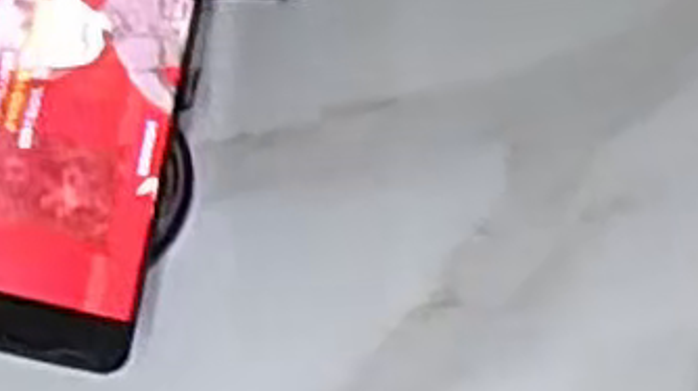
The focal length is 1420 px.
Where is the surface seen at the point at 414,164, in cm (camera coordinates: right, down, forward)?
(2.8, -1.3, 59.6)

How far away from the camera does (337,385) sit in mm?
568

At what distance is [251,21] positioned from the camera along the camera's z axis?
0.614m

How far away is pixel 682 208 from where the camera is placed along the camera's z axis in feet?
1.911

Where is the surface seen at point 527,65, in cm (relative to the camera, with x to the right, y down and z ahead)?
(7.7, -5.6, 61.0)

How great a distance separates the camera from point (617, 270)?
576mm

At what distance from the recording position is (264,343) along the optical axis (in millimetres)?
572

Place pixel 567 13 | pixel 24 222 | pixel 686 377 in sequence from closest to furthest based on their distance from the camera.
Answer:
pixel 24 222
pixel 686 377
pixel 567 13

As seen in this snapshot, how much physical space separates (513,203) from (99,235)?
17.6 cm

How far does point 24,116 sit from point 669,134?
0.872 feet

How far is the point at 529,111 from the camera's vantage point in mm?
603

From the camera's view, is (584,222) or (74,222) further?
(584,222)

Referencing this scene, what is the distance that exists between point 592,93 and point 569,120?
0.67 inches

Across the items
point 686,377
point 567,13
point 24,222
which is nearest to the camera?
point 24,222

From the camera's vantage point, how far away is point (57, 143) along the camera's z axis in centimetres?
50.8

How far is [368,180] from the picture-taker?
1.949 ft

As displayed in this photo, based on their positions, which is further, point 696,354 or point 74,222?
point 696,354

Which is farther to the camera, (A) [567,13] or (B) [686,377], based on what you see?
(A) [567,13]

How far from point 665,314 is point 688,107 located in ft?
0.306

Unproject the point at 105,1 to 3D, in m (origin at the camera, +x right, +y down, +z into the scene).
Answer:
(-0.090, -0.072, 0.529)

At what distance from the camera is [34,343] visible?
0.494 meters

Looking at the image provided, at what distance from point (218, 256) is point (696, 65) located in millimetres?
220

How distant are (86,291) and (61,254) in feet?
0.051
